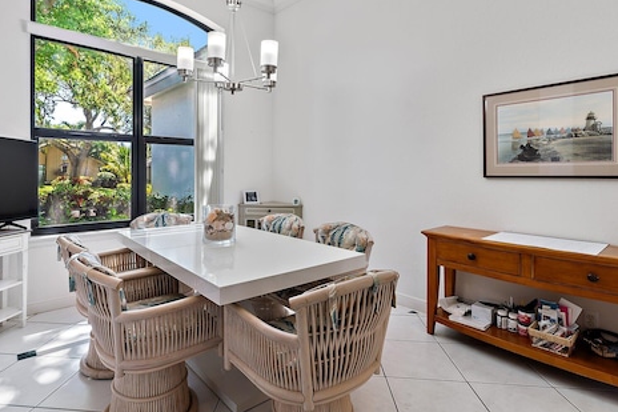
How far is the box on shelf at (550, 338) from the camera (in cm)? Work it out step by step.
Endpoints: (527, 331), (578, 335)
Actual size ≈ 30.5 cm
Size in the image = √((578 - 527)² + (335 - 331)²) = 51 px
Focal length ≈ 350 px
Distance = focal length · actual size / size in the image = 350 · 30.5 / 51 = 209.3 cm
